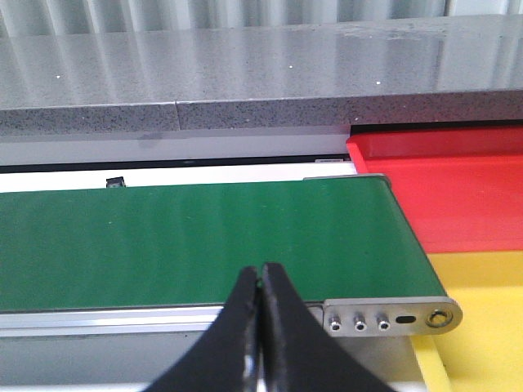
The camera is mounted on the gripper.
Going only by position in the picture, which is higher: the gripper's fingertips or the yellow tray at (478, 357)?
the gripper's fingertips
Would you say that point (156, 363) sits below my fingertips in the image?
yes
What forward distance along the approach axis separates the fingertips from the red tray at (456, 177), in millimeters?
about 365 millimeters
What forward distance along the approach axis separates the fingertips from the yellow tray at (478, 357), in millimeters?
about 120 millimeters
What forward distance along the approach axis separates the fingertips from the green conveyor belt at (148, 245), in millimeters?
about 166 millimeters
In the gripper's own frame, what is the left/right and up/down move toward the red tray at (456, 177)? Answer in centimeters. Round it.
right: 23 centimeters; down: 9 centimeters
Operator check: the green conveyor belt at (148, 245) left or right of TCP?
left
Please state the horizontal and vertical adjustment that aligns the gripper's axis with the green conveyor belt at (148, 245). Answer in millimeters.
left: 86 millimeters; down: 75 millimeters
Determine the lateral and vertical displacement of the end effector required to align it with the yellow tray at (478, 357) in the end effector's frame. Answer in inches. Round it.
right: 6 inches; down: 5 inches
